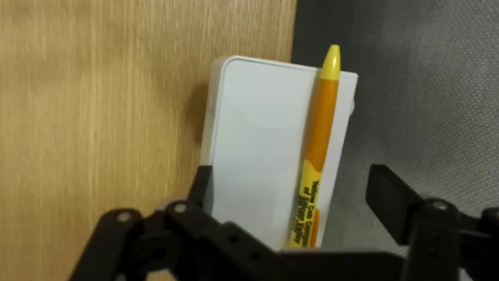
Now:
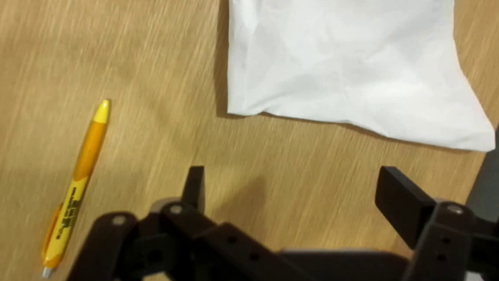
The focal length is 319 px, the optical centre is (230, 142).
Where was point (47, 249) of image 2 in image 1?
out of view
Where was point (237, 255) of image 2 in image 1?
on the gripper
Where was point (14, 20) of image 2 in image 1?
out of view
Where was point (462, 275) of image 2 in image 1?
on the gripper
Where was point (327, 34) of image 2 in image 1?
out of view
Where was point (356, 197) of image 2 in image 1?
[154, 20]
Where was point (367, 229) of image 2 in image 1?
[184, 59]
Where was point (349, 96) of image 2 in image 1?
out of view
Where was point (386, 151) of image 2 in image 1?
out of view
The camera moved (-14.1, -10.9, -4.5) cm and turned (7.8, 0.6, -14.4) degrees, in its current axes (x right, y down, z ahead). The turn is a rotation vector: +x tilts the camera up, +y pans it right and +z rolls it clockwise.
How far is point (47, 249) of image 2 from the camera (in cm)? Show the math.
Same point in image 1: out of view, so can't triangulate
Estimated depth ≈ 23.5 cm
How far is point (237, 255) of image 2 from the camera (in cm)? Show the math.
Same point in image 1: it moves with the camera, so can't triangulate
Estimated depth ≈ 8.5 cm
